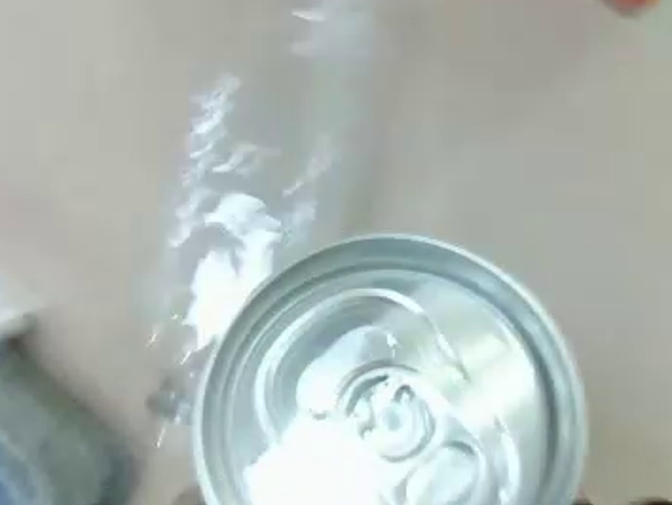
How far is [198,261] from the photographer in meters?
0.348

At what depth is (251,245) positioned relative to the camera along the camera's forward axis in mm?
345

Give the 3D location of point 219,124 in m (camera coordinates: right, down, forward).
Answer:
(-0.061, -0.067, 0.353)

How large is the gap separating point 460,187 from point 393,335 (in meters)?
0.241

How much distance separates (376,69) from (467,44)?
0.162ft

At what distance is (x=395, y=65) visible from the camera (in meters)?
0.346

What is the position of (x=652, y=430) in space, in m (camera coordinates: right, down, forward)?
(0.159, 0.090, 0.317)

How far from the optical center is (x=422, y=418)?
102 mm

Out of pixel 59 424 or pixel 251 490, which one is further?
pixel 59 424

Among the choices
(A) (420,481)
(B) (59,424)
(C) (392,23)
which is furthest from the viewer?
(C) (392,23)

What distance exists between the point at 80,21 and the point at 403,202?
214 millimetres

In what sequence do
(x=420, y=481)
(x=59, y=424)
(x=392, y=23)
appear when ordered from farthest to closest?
(x=392, y=23)
(x=59, y=424)
(x=420, y=481)

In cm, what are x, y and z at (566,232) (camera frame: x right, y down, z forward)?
(11.4, -1.0, 33.0)

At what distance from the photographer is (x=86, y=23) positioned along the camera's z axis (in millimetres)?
368

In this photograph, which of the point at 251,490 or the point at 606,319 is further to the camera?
the point at 606,319

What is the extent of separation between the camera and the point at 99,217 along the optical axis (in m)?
0.356

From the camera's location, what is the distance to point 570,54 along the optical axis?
33.8 centimetres

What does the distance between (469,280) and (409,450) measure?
2.9cm

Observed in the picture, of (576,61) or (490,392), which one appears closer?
(490,392)

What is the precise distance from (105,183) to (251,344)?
27.8 centimetres

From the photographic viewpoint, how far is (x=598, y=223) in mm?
329

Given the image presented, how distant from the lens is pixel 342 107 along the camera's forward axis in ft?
1.139
